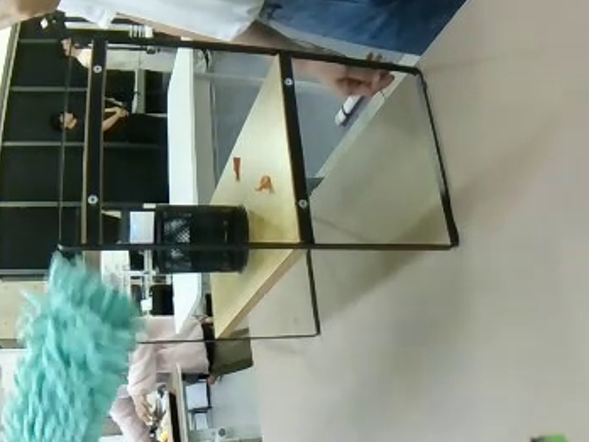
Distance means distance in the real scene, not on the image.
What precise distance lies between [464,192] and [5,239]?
636.6 centimetres

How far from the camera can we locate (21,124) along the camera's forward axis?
6355 mm

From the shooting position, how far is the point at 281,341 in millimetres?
1096

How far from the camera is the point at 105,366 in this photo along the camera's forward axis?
1.599ft

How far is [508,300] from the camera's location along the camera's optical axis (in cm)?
49.2

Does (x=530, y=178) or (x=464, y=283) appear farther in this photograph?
(x=464, y=283)

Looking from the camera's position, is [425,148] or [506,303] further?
[425,148]

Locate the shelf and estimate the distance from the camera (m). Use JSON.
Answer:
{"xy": [263, 165], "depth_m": 0.613}

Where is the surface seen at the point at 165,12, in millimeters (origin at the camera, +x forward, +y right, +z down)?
(755, -172, -273)

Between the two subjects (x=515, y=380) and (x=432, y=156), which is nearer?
(x=515, y=380)

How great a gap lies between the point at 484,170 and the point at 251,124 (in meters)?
0.262

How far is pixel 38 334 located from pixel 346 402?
18.33 inches

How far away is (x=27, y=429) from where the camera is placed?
54.0 centimetres

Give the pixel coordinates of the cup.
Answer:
[202,237]

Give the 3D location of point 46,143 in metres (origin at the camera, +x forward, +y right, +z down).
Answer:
(6.432, -2.788, -0.909)

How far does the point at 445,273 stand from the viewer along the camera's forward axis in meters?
0.590

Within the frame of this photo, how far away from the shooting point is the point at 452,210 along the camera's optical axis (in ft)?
1.908

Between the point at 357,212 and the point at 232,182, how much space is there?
169 mm

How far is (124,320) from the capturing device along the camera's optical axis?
1.578ft
